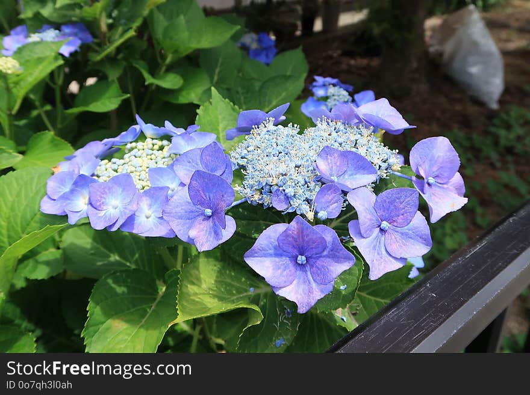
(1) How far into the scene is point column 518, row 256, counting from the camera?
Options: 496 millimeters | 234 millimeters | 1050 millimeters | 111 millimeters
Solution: 496 millimeters
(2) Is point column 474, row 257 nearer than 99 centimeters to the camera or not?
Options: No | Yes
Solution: Yes
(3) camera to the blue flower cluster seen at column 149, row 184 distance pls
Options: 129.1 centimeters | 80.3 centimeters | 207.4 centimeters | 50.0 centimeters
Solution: 50.0 centimeters
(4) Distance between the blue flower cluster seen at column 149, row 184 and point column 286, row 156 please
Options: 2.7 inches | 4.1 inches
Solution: 4.1 inches
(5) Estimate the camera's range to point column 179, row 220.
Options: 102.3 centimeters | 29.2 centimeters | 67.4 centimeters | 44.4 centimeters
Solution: 44.4 centimeters
